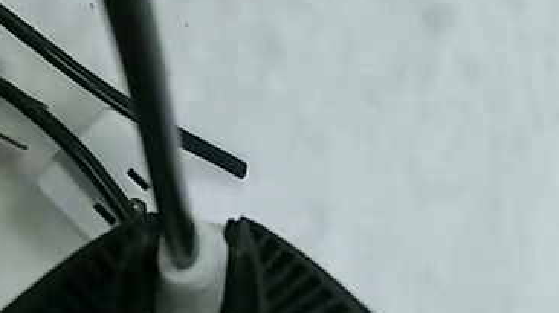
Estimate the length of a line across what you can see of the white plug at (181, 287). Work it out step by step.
True size ≈ 1.2 cm
Endpoints: (158, 286), (223, 290)
Apparent size = √((223 - 158)² + (290 - 286)²) = 65 px
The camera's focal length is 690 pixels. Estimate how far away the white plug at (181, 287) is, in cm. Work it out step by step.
Depth = focal length · true size / apparent size = 690 · 1.2 / 65 = 12.7 cm
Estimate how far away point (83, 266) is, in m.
0.12
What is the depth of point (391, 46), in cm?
19.8
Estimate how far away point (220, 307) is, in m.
0.13
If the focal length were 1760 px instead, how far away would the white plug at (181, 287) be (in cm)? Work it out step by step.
Depth = focal length · true size / apparent size = 1760 · 1.2 / 65 = 32.5 cm
